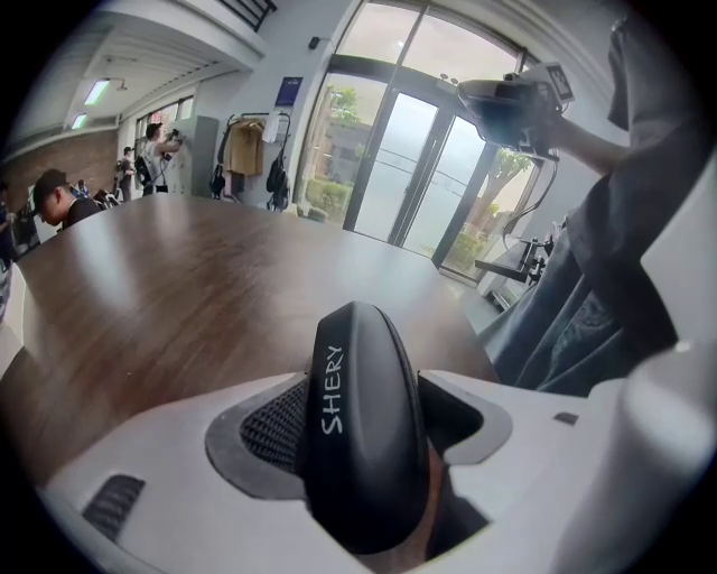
Measure the straight-line distance from the spot at <355, 195> to the spot at <371, 299>. (Unit: m) A rough figure will do.
Answer: about 2.5 metres
The spot at <462, 278> and the spot at <415, 187>: which is further from the camera?
Answer: the spot at <462, 278>
The spot at <385, 229> — depth? (Unit: m) A rough figure will do.
Answer: about 2.5 metres
Can you tell how far the spot at <225, 181> is from the camera? (Unit: m) A rough figure will do.
Answer: about 1.7 metres
Would you say the spot at <335, 292> lies more than 0.5 metres from where the camera is?
Answer: no
Tell me the distance from the viewpoint to the spot at <355, 195>. (Unit: m) A rough figure will do.
Answer: about 2.3 metres
the spot at <371, 299> further than 0.5 metres from cam
Answer: no
Give an estimate of the distance between the spot at <385, 229> and the spot at <225, 181>. (Unit: m) A rough figure will do.
Answer: about 2.4 metres
